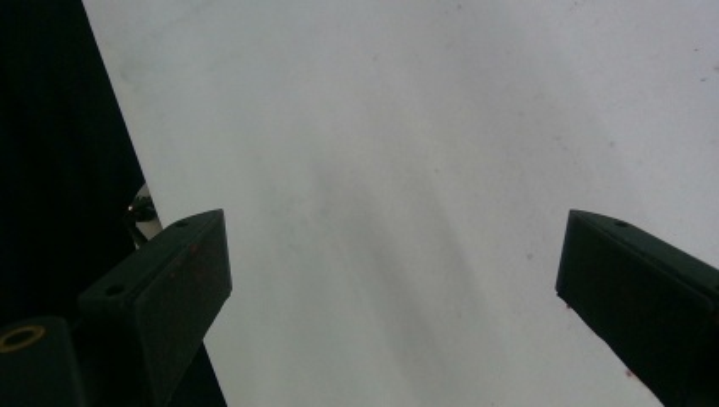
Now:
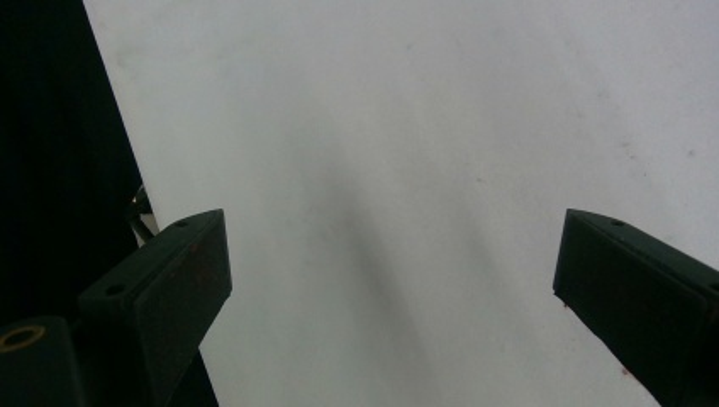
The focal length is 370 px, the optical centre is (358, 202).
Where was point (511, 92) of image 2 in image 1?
[464, 96]
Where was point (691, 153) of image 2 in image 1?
[615, 146]
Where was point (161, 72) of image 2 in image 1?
[161, 83]
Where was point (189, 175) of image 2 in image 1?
[186, 174]
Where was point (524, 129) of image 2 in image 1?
[476, 128]
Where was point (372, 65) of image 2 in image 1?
[345, 75]
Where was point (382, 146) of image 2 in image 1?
[355, 145]
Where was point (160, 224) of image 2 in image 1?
[163, 222]
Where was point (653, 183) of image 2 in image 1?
[585, 172]
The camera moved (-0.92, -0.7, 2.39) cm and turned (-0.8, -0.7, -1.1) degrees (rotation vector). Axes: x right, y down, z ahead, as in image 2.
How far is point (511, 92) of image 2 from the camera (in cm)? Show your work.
Match in image 1: (464, 96)
Lens distortion: small
Corrected for the turn = (464, 96) rotated by (0.8, 0.7, 1.1) degrees = (471, 92)
Disparity in x = 471 - 511 = -40 px
Pixels from centre = 471 - 358 = 113 px
Depth = (focal length × move right - pixels from centre × move ahead) / disparity = (370 × (-0.92) - 113 × 2.39) / (-40) = (-340.4 - 270.07) / (-40) = -610.47 / (-40) = 15.3 cm
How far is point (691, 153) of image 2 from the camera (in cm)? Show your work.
Match in image 1: (615, 146)
Lens distortion: small
Corrected for the turn = (615, 146) rotated by (0.8, 0.7, 1.1) degrees = (623, 145)
Disparity in x = 623 - 691 = -68 px
Pixels from centre = 623 - 358 = 265 px
Depth = (focal length × move right - pixels from centre × move ahead) / disparity = (370 × (-0.92) - 265 × 2.39) / (-68) = (-340.4 - 633.35) / (-68) = -973.75 / (-68) = 14.3 cm
